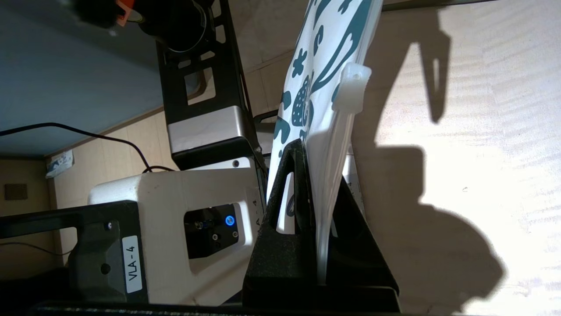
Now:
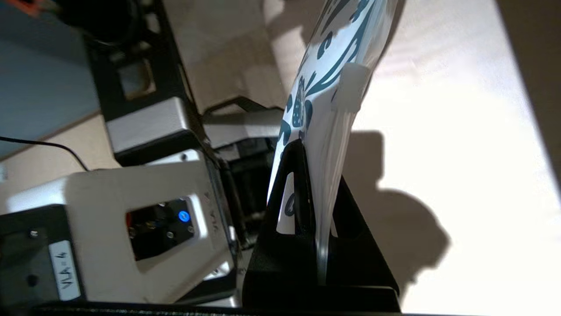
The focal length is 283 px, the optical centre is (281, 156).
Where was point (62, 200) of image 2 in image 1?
[135, 197]
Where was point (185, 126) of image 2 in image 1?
[240, 134]
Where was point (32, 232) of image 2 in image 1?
[109, 224]
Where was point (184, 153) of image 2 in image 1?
[236, 160]
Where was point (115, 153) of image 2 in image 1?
[172, 153]
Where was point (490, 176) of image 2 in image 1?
out of view
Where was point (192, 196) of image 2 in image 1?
[241, 203]
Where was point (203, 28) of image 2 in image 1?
[259, 38]
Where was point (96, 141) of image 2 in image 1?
[152, 138]
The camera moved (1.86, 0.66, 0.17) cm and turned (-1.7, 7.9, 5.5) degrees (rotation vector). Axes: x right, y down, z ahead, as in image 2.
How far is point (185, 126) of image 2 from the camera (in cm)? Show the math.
Match in image 1: (240, 134)
Lens distortion: small
Corrected for the turn = (240, 134) rotated by (1.7, -7.9, -5.5) degrees = (197, 131)
Disparity in x = 197 - 185 = 12 px
Pixels from centre = 197 - 281 = -84 px
Depth = (focal length * move right - pixels from centre * move ahead) / disparity = (283 * 1.86 - (-84) * 0.17) / 12 = (526.38 - (-14.28)) / 12 = 540.66 / 12 = 45.1 cm
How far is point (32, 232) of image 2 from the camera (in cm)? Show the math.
Match in image 1: (109, 224)
Lens distortion: small
Corrected for the turn = (109, 224) rotated by (1.7, -7.9, -5.5) degrees = (60, 241)
Disparity in x = 60 - 32 = 28 px
Pixels from centre = 60 - 281 = -221 px
Depth = (focal length * move right - pixels from centre * move ahead) / disparity = (283 * 1.86 - (-221) * 0.17) / 28 = (526.38 - (-37.57)) / 28 = 563.95 / 28 = 20.1 cm
